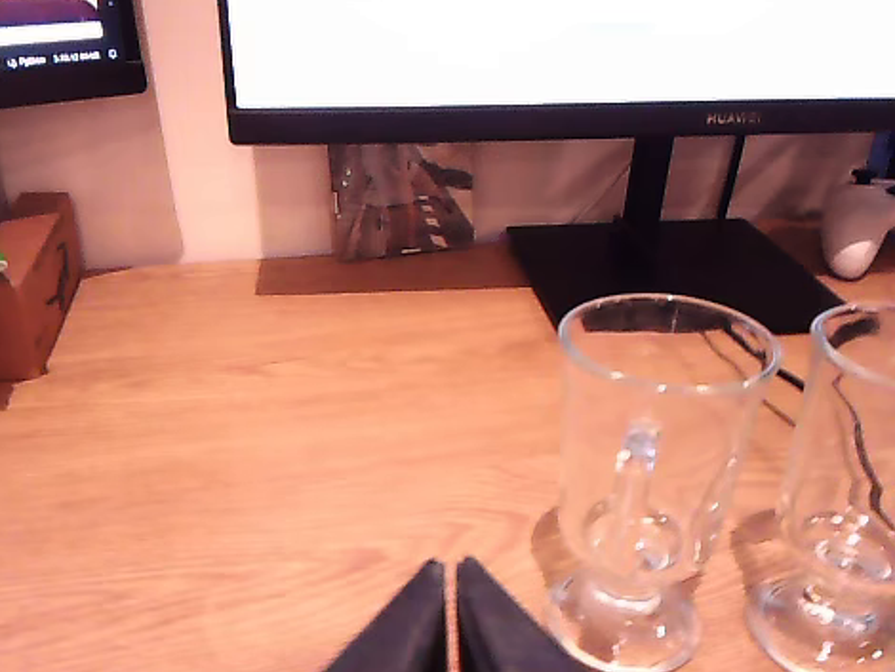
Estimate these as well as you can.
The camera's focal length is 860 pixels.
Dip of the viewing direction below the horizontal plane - 26°
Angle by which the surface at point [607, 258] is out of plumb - 89°
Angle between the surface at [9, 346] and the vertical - 5°
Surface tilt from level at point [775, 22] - 88°
